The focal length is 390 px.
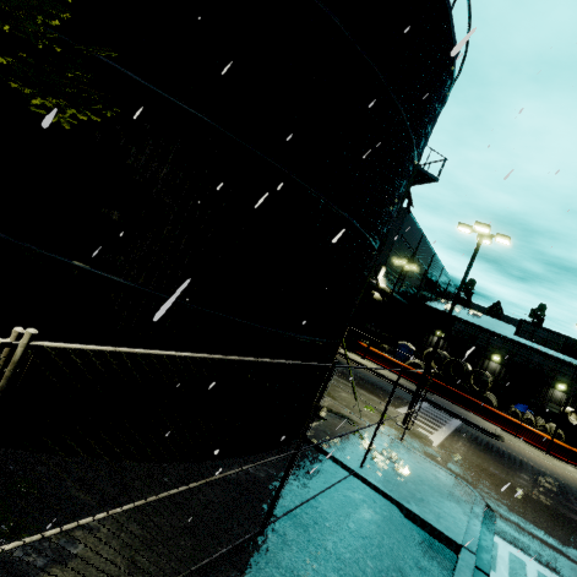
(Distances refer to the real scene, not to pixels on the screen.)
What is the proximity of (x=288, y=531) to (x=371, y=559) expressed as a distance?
72.0 inches

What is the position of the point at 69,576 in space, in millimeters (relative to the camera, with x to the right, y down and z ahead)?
(-2488, 3272, 4956)

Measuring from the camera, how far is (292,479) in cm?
933

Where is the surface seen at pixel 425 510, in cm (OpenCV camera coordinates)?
(359, 567, 1042)

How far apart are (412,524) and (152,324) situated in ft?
26.6

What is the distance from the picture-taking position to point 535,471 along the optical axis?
22544 mm

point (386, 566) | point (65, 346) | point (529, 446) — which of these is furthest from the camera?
point (529, 446)

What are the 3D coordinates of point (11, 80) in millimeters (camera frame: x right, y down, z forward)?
(-2820, -2149, 4032)

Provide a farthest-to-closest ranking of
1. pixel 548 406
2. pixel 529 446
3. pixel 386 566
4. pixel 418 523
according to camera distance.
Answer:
pixel 548 406, pixel 529 446, pixel 418 523, pixel 386 566

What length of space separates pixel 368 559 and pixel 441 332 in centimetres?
1233

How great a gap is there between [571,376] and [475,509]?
107 ft

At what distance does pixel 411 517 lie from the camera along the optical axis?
1004 cm

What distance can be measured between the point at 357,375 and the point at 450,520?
17.2 metres

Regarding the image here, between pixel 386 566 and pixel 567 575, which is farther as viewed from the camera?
pixel 567 575

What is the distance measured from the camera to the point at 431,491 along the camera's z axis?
1183 centimetres

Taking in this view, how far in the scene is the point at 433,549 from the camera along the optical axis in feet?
31.8

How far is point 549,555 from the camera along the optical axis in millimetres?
11728

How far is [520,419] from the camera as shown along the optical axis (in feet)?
109

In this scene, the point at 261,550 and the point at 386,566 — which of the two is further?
the point at 386,566

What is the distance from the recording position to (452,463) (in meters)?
16.7

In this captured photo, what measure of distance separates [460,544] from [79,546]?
8226 mm

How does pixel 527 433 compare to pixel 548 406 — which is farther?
pixel 548 406

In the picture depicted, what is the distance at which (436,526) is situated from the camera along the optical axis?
9812 mm
